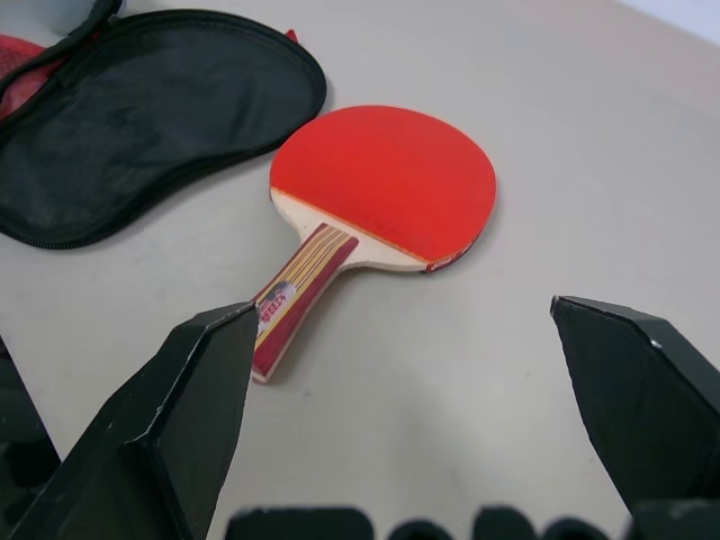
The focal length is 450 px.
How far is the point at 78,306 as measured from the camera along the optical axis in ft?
0.733

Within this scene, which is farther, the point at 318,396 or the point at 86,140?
the point at 86,140

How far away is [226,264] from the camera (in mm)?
250

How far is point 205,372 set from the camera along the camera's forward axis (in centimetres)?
7.3

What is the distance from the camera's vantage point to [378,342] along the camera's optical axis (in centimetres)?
23.2

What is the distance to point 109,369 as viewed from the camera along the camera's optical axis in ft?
0.679

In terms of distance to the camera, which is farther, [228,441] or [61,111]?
[61,111]

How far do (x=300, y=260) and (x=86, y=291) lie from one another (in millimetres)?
112

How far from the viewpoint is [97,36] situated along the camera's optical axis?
0.338m

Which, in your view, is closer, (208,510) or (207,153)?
(208,510)

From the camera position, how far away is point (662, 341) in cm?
7.2

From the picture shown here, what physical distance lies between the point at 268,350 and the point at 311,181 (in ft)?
0.405

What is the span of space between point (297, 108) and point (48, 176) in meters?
0.173

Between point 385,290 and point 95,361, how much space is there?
0.151m

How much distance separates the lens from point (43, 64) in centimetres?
30.5

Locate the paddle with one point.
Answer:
(384, 181)

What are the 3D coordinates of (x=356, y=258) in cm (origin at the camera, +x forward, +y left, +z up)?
(25.0, -0.2, 0.6)

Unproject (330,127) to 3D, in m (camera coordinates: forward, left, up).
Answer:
(0.323, 0.017, 0.103)
